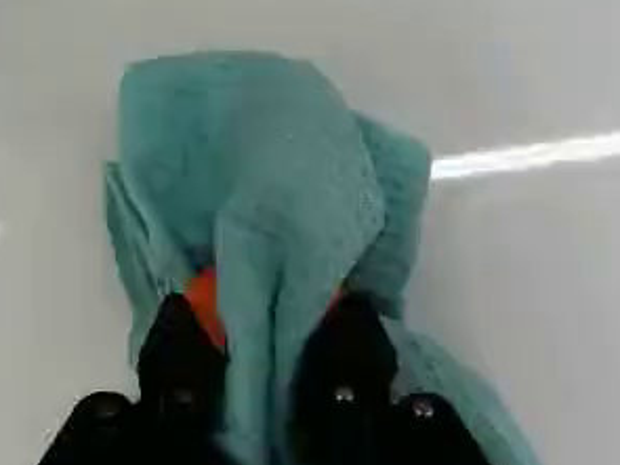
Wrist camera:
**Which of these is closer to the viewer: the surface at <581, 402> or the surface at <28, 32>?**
the surface at <581, 402>

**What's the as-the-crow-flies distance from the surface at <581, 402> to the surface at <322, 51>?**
approx. 191 mm

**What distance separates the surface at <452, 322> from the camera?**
approx. 216 mm

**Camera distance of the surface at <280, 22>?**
approx. 258 mm

